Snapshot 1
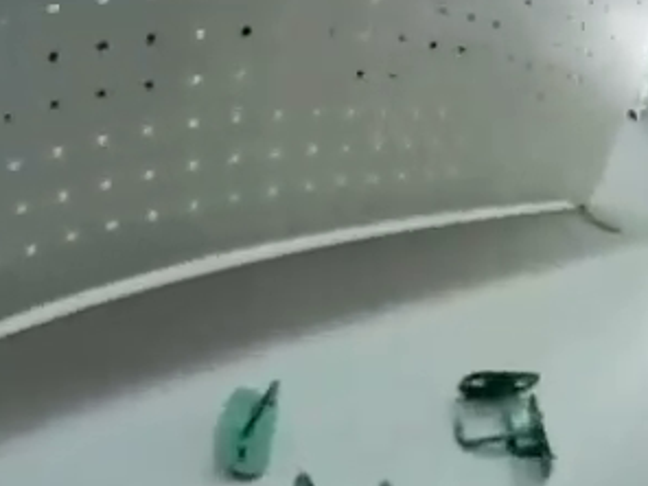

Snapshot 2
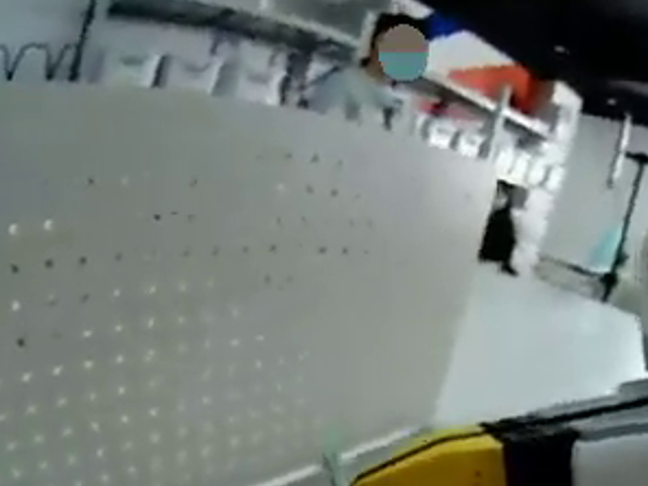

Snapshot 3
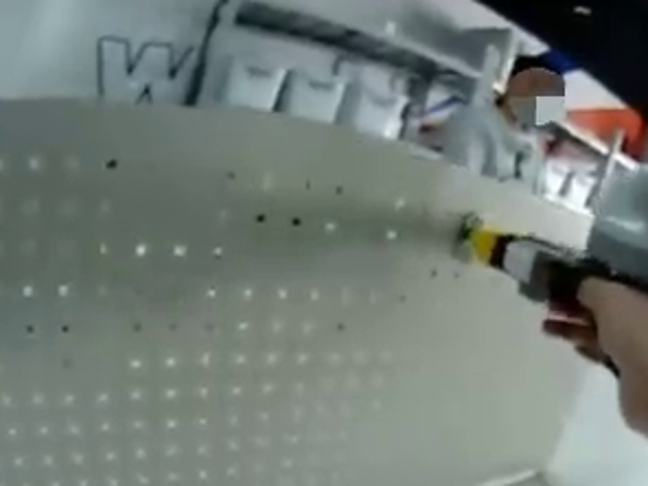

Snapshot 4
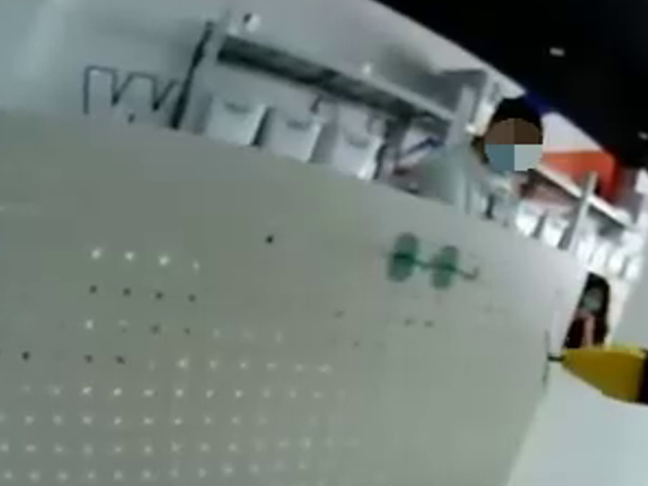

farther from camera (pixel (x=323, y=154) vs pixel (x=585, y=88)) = pixel (x=585, y=88)
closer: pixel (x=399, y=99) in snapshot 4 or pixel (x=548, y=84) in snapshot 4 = pixel (x=399, y=99) in snapshot 4
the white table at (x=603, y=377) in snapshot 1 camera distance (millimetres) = 242
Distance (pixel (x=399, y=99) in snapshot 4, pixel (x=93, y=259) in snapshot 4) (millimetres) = 2675
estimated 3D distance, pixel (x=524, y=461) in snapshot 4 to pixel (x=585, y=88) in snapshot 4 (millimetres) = 3541
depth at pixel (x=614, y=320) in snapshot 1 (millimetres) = 299
